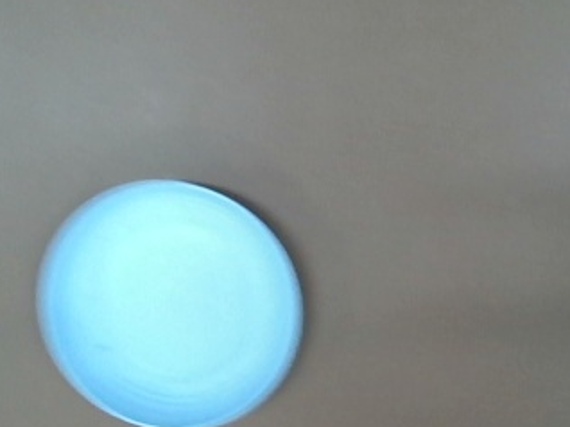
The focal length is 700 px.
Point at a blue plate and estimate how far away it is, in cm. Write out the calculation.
Pixel: (171, 305)
Opposite edges: (38, 306), (302, 306)
Size in the image = 302 - 38 = 264 px
Physical size ~ 20.4 cm
Depth = focal length * physical size / size in the image = 700 * 20.4 / 264 = 54.1 cm
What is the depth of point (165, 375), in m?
0.564
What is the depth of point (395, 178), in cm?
54.0
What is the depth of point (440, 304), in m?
0.558
